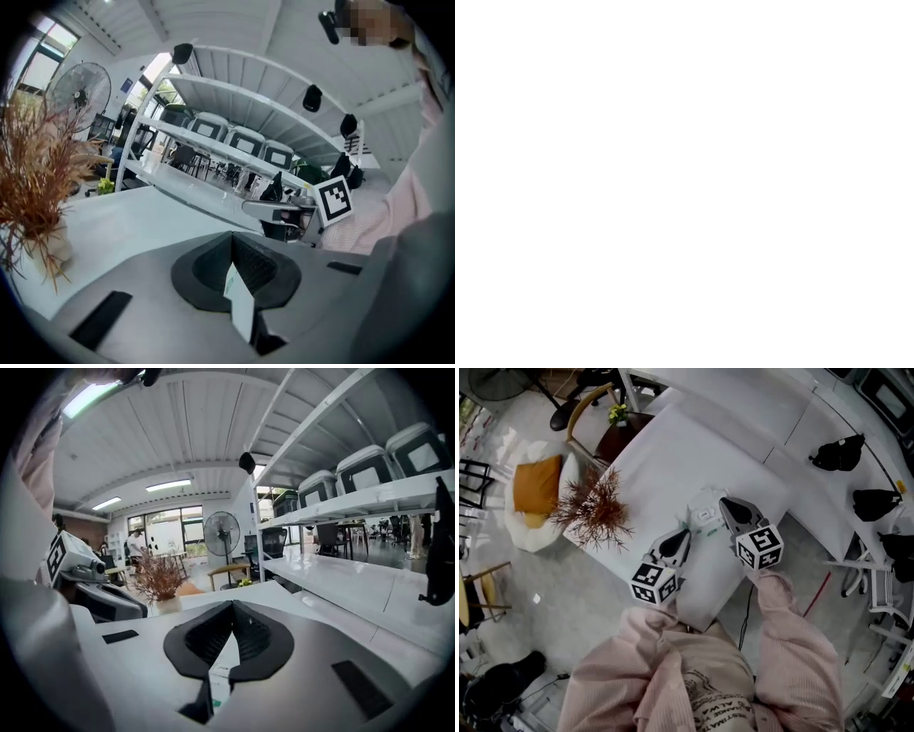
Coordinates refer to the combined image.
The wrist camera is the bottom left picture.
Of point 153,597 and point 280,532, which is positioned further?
point 280,532

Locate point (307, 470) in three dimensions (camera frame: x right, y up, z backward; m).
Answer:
(0.644, 0.669, -0.676)

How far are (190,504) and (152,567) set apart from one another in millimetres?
4602

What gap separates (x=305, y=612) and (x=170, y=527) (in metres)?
4.883

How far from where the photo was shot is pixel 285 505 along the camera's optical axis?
31.03 inches

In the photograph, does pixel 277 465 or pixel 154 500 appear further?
pixel 154 500

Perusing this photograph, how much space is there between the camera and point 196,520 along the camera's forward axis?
4278 mm

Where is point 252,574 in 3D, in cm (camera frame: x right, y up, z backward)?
(33.6, -41.3, -166.3)

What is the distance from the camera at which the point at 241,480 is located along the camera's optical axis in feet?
9.578

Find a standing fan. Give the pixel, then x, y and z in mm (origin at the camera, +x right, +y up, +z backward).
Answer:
[222, 533], at (-173, 294, -1950)

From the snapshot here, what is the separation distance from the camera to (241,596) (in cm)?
46.0

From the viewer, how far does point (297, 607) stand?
1.049 ft

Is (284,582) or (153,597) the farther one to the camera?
(284,582)

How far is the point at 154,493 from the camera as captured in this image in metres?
3.116

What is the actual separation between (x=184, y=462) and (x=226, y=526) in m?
1.945

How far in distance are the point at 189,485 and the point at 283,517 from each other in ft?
12.123

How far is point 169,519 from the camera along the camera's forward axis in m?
4.078

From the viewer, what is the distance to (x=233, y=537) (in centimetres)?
198.5
